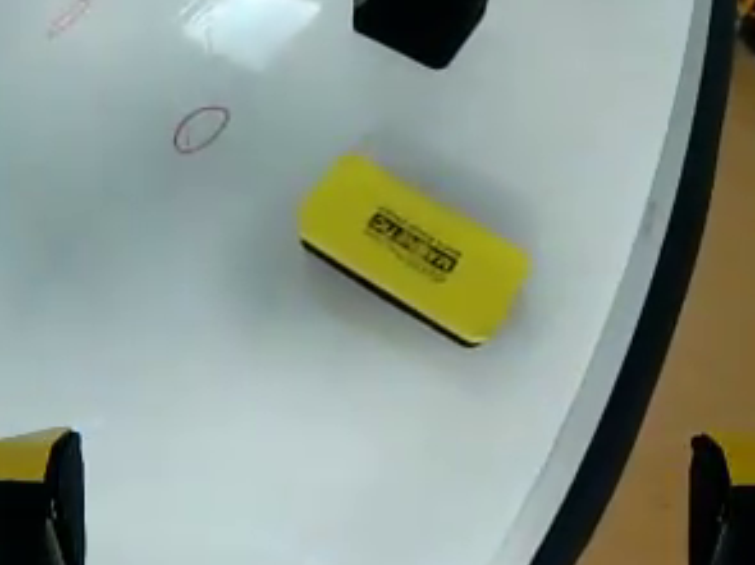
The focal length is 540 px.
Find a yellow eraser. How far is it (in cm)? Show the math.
Position in the image: (369, 223)
Endpoints: (310, 190), (511, 308)
Size in pixels = sqrt((511 - 310)^2 + (308 - 190)^2) = 233 px
Actual size ≈ 11.2 cm
Distance = focal length * actual size / size in pixels = 540 * 11.2 / 233 = 26.0 cm
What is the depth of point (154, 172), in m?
0.290
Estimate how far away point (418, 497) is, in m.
0.229
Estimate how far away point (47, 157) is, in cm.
29.0
